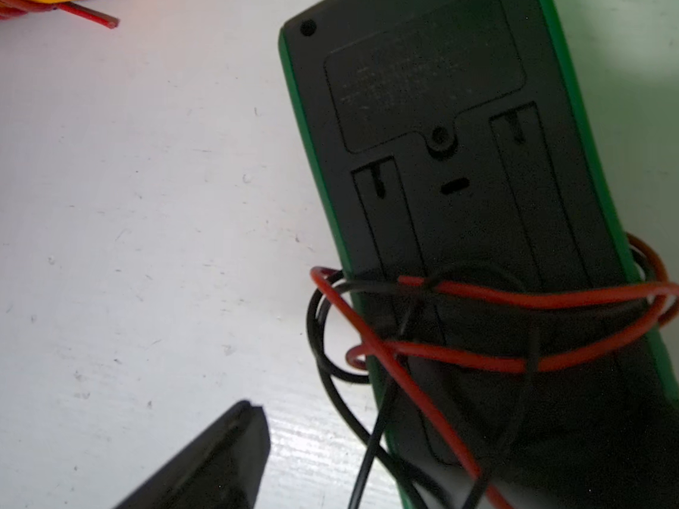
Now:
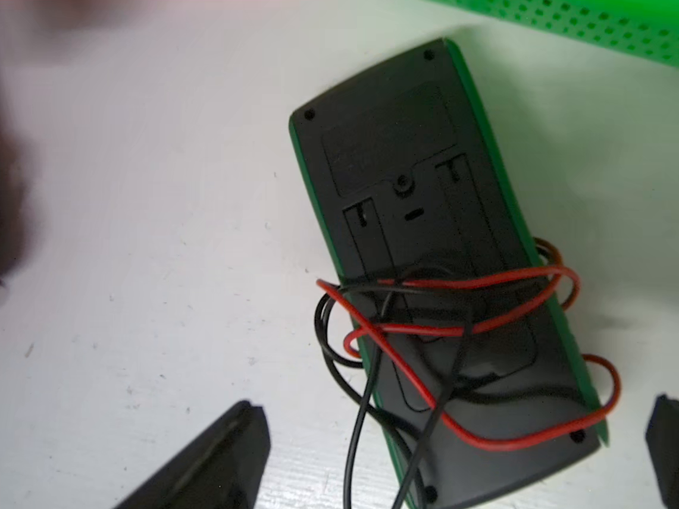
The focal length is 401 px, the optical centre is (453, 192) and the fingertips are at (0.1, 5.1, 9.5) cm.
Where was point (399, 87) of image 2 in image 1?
out of view
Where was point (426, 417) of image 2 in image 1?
[462, 489]
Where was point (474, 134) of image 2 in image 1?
[551, 75]
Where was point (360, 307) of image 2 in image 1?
[370, 315]
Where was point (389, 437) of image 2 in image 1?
[405, 496]
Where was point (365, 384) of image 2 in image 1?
[374, 419]
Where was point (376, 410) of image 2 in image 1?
[388, 456]
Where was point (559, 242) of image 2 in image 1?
[652, 239]
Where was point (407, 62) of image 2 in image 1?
out of view
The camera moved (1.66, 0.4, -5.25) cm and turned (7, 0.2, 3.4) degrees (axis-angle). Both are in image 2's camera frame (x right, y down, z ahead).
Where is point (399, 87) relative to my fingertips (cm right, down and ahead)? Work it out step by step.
Match in image 1: out of view, so can't triangulate
Estimated depth ≈ 18.2 cm
Right of the camera ≈ -2.5 cm
Down from the camera ≈ -4.4 cm
From the fingertips = (right, down, depth) - fingertips = (-2.5, -4.4, 18.2) - (0.1, 5.1, 9.5) = (-2.6, -9.5, 8.7) cm
Between the fingers? no
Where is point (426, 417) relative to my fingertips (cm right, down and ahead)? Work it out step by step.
Match in image 1: (462, 489)
Lens distortion: small
With the camera's turn undone = (462, 489) rotated by (-7, -0.2, -3.4) degrees = (483, 572)
Parallax in y = 572 - 417 = 155 px
Pixels from centre = 572 - 192 = 380 px
Depth = (focal length * move down - pixels from centre * move ahead) / parallax = (401 * 0.4 - 380 * (-5.25)) / 155 = (160.4 - (-1995)) / 155 = 2155.4 / 155 = 13.9 cm
Right of the camera ≈ -1.0 cm
Down from the camera ≈ 7.3 cm
From the fingertips = (right, down, depth) - fingertips = (-1.0, 7.3, 13.9) - (0.1, 5.1, 9.5) = (-1.1, 2.2, 4.4) cm
Between the fingers? no
